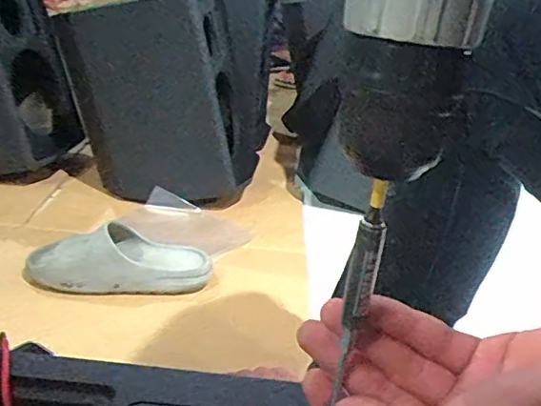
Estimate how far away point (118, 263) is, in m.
0.845
